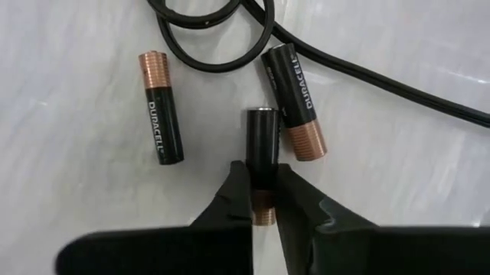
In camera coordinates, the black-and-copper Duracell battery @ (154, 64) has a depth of 9.4 cm.
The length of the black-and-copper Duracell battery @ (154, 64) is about 4.4 cm.
